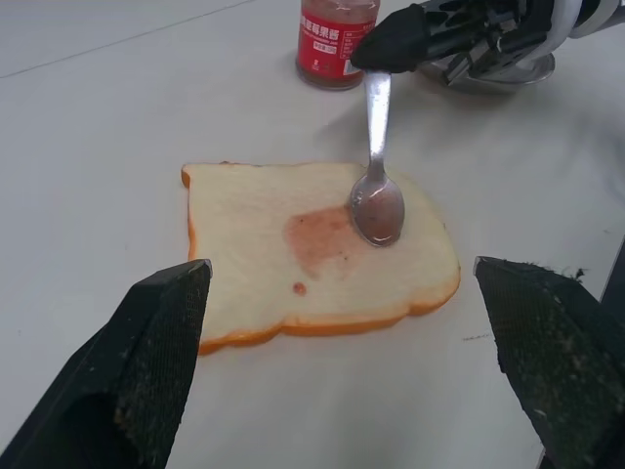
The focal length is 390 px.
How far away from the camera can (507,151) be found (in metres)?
0.283

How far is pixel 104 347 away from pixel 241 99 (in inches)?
10.08

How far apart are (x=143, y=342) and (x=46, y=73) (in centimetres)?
30.6

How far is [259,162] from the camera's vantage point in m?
0.245

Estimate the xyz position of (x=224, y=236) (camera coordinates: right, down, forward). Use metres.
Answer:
(-0.043, -0.001, 0.191)

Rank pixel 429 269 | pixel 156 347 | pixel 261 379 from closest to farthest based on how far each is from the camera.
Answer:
pixel 156 347
pixel 261 379
pixel 429 269

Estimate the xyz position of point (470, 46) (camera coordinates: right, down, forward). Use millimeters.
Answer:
(95, -115, 228)

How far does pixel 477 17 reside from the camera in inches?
8.55

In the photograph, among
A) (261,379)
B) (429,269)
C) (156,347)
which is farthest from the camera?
(429,269)

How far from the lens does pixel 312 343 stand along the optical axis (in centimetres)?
17.5

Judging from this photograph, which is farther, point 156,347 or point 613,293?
point 613,293

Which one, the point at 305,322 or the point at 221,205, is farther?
the point at 221,205

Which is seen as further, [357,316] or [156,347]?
[357,316]

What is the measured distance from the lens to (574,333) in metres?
0.065

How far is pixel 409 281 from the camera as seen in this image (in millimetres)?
190

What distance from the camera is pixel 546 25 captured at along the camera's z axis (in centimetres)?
20.9

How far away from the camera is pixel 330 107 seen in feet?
0.958

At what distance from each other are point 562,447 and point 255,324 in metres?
0.120

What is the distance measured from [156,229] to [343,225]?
9.9 centimetres

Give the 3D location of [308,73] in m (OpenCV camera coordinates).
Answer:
(-0.003, -0.129, 0.301)

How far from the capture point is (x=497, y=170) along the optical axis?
269 millimetres

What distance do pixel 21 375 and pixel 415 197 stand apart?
0.676ft

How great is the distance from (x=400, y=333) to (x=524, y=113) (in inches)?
9.67
